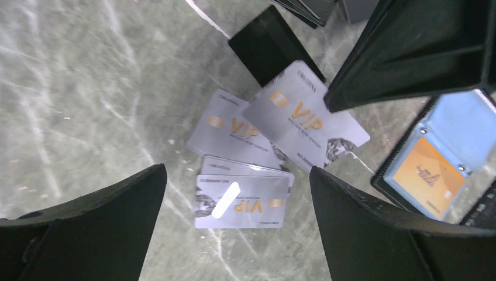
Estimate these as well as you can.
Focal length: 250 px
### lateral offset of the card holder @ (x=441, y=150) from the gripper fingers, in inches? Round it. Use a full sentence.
The off-center distance of the card holder @ (x=441, y=150) from the gripper centerline is 8 inches right.

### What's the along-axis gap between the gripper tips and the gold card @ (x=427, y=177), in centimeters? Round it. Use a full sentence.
Measured along the approach axis, the fingertips are short of the gold card @ (x=427, y=177) by 6 centimeters.

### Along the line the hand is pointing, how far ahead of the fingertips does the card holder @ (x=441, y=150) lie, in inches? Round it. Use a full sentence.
Along where the gripper points, the separation between its tips and the card holder @ (x=441, y=150) is 3 inches.

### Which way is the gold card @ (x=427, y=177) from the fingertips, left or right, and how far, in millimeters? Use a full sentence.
To line the gripper up with the gold card @ (x=427, y=177), it needs to move 200 millimeters right.

